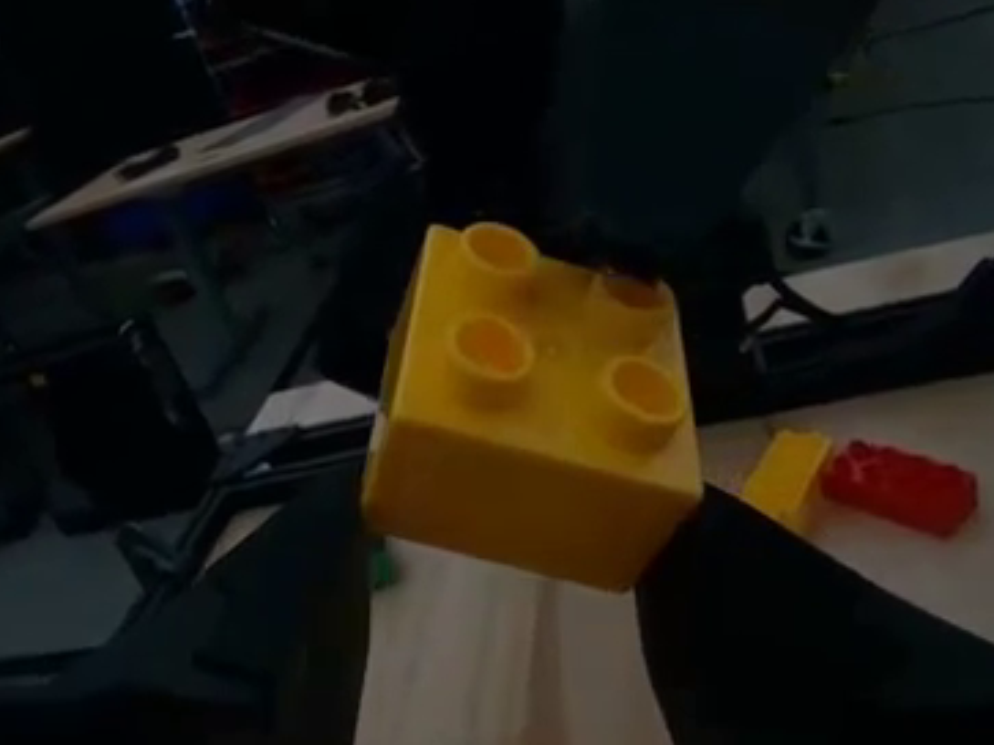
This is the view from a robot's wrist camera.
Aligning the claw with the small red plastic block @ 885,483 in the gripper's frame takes 21.6 centimetres to the right and 15.8 centimetres down.
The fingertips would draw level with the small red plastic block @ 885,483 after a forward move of 30.4 centimetres.
